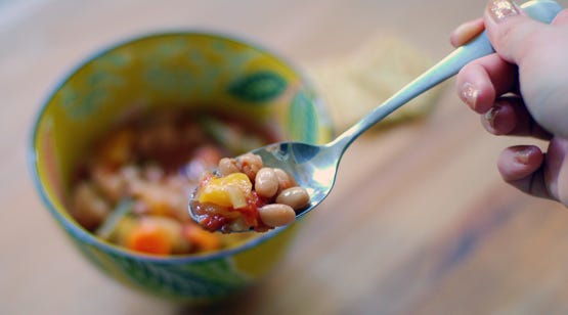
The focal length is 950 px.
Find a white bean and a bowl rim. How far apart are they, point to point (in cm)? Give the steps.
White bean: pixel (276, 215), depth ≈ 36.5 cm
Bowl rim: pixel (115, 248), depth ≈ 38.8 cm
Difference across the image ≈ 6.8 cm
Depth difference = 38.8 - 36.5 = 2.3 cm
Straight-line distance = √(difference across the image² + depth difference²) = √(6.8² + 2.3²) = 7.2 cm
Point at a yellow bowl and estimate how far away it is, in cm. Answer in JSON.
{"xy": [171, 87], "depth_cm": 49.2}
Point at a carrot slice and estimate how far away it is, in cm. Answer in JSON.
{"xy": [149, 239], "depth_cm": 42.5}
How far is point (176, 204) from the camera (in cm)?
45.1
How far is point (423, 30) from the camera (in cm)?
57.2
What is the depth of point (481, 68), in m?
0.368
